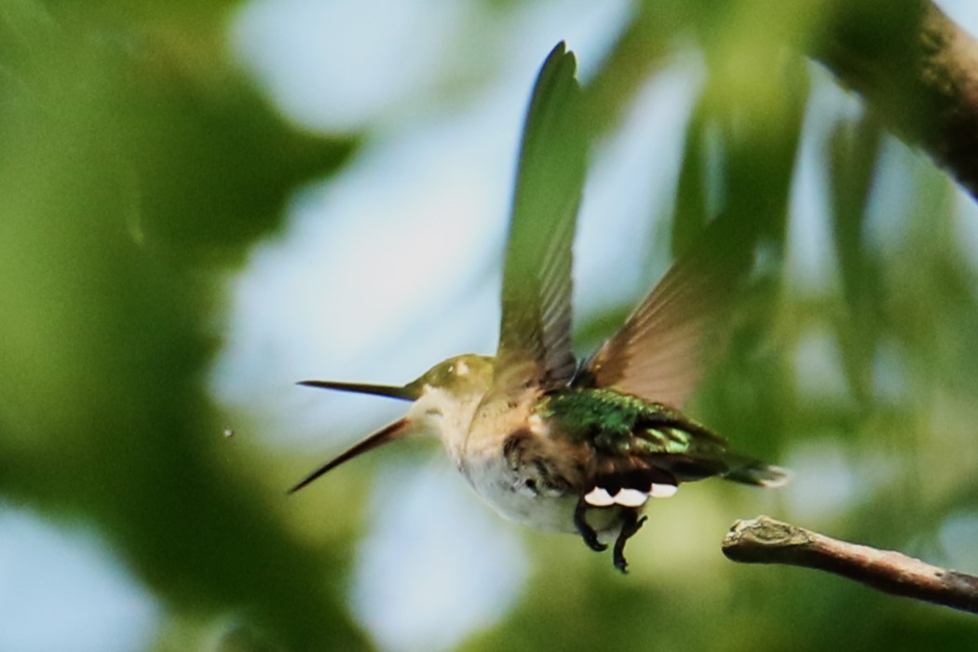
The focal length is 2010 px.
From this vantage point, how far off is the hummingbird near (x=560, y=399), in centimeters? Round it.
31 cm
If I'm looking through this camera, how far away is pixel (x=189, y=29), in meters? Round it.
0.27 m
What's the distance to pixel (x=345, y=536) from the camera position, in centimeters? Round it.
32 cm
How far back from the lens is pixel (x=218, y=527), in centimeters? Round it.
29 cm
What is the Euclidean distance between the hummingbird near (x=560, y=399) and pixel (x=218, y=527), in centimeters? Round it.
6 cm
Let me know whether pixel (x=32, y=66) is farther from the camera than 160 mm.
yep
